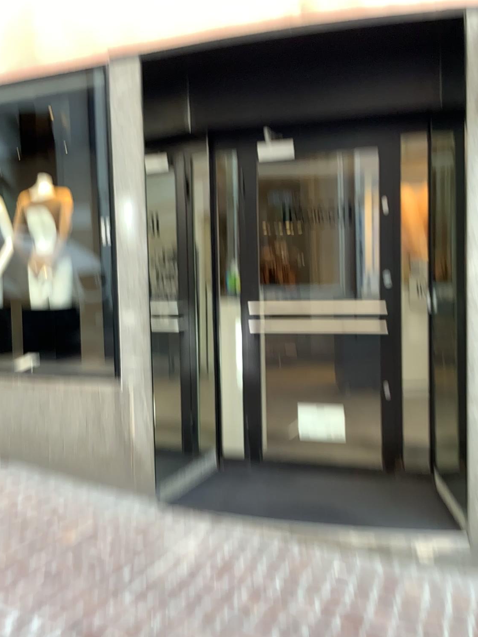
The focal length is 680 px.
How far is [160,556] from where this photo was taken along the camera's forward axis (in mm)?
3283

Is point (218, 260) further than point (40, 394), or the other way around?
point (218, 260)

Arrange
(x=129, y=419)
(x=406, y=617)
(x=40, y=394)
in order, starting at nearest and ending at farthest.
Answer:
(x=406, y=617) → (x=129, y=419) → (x=40, y=394)

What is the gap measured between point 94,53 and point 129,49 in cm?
24

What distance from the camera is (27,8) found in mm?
3989

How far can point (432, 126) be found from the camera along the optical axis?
3.84 m

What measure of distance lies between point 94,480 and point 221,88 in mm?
2496

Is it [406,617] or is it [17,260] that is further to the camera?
[17,260]

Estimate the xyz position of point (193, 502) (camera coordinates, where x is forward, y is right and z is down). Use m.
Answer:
(3.96, -0.27, 1.06)

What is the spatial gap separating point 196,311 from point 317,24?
2.24m

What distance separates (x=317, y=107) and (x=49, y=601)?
2.94 meters

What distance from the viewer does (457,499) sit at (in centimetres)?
391

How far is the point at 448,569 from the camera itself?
131 inches

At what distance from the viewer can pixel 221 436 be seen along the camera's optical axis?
4973mm

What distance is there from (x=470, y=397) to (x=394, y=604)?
1024 mm

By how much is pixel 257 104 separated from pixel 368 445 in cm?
251

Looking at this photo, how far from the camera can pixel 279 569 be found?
3243 mm

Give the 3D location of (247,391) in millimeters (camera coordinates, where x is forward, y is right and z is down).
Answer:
(5014, 59, 530)

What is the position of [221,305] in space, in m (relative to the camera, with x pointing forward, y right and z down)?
(4.86, -0.12, -0.10)

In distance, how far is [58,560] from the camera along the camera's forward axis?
10.4ft

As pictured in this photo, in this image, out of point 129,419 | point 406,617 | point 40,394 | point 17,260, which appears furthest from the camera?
point 17,260

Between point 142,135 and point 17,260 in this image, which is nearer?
point 142,135

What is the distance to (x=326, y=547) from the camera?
3474mm
